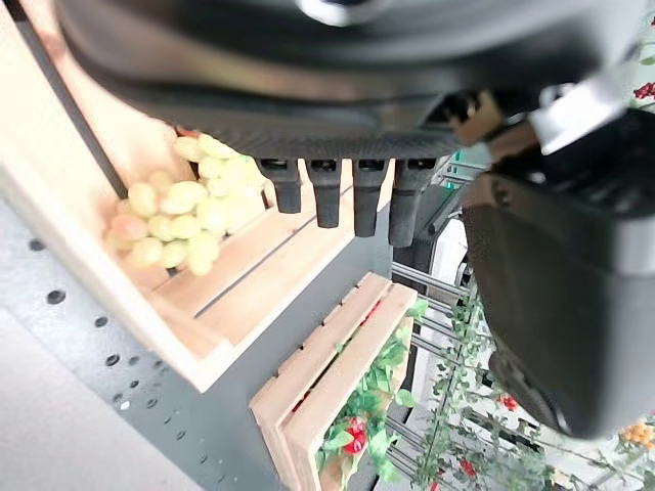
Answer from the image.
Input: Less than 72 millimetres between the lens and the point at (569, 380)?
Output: no
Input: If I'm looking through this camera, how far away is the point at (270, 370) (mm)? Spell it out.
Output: five hundred twenty-five millimetres
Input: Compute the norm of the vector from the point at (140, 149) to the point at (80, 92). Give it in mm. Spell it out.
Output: forty-eight millimetres
